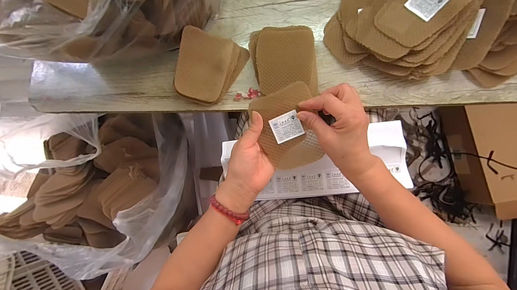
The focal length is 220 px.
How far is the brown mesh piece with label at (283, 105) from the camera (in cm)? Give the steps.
Edge pixels: (277, 90), (303, 165)
True size: about 12.2 cm
Size in the image = sqrt((303 - 277)^2 + (165 - 90)^2) = 79 px
Distance from the camera = focal length * true size / size in the image = 220 * 12.2 / 79 = 34.0 cm
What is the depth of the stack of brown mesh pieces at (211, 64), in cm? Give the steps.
Edge pixels: (181, 35), (248, 59)
True size: about 13.4 cm
Size in the image = sqrt((248 - 181)^2 + (59 - 35)^2) = 71 px
Distance from the camera = focal length * true size / size in the image = 220 * 13.4 / 71 = 41.5 cm
